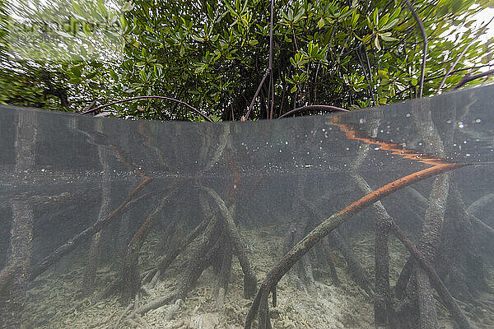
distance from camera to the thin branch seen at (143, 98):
164.3 cm
